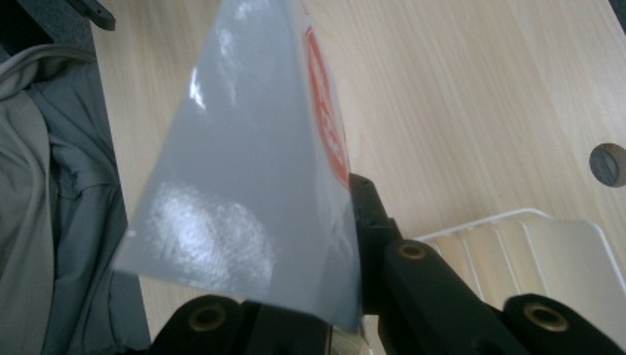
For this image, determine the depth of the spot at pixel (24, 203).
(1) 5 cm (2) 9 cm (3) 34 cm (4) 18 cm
(3) 34 cm

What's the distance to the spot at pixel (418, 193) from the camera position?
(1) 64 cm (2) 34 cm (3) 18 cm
(2) 34 cm

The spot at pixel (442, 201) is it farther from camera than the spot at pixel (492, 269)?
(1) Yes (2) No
(1) Yes

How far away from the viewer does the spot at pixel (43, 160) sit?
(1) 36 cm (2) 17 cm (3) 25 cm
(1) 36 cm

